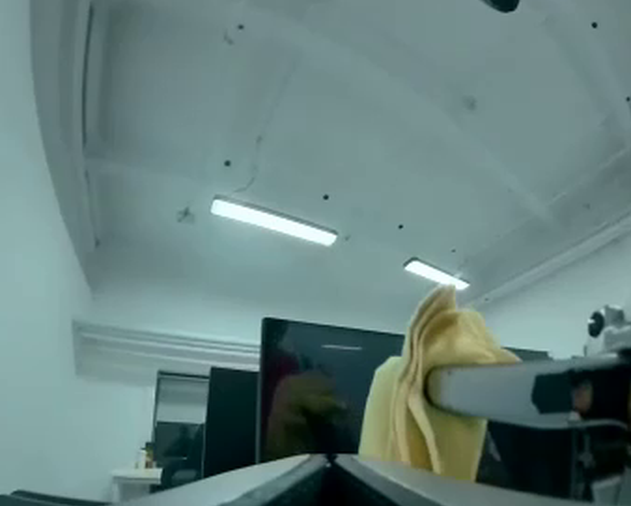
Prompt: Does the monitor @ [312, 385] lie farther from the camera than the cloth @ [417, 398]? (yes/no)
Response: yes

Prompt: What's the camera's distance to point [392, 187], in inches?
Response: 123.5in

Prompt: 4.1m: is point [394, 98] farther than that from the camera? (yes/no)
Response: no

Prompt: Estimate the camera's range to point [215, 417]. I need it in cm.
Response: 41.1cm

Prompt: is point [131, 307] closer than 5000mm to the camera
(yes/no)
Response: yes

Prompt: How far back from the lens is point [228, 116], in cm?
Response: 244.9cm

